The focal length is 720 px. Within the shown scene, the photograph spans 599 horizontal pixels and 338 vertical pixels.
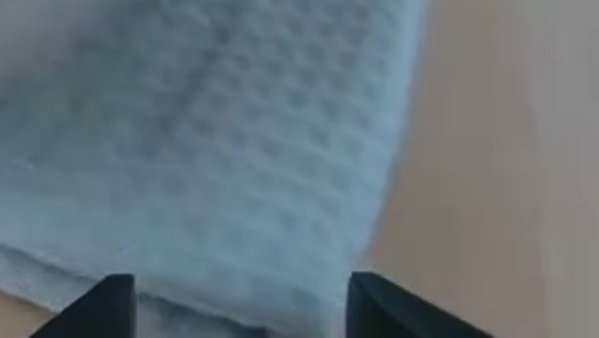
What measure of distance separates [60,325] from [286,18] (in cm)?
8.7

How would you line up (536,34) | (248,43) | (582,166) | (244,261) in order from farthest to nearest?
(536,34), (582,166), (248,43), (244,261)

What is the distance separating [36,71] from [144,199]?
0.034 metres

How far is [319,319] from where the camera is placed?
117 millimetres

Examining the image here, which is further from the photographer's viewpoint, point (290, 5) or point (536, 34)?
point (536, 34)

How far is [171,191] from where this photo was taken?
118 mm

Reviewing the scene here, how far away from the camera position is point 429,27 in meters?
0.183

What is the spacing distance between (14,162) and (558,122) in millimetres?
120

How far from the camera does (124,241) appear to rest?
111mm

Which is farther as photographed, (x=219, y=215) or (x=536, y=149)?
(x=536, y=149)

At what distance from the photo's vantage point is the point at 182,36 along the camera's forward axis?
13.9 cm

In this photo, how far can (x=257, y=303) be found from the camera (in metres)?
0.113

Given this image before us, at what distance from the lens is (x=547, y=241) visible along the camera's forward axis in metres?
0.153

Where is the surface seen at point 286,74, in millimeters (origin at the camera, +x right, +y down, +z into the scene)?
(-3, -18, 139)

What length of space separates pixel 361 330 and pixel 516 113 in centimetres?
8.7

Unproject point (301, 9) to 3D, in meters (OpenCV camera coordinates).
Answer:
(0.000, -0.033, 0.151)

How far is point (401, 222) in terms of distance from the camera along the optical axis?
0.489ft

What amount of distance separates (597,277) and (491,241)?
2.1 cm

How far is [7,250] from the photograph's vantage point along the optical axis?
11.8cm

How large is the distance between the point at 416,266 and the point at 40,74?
81 mm

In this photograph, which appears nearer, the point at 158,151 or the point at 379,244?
the point at 158,151

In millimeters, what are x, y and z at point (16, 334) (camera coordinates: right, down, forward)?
(-50, 29, 120)

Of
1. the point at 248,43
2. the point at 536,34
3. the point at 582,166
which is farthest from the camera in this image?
the point at 536,34
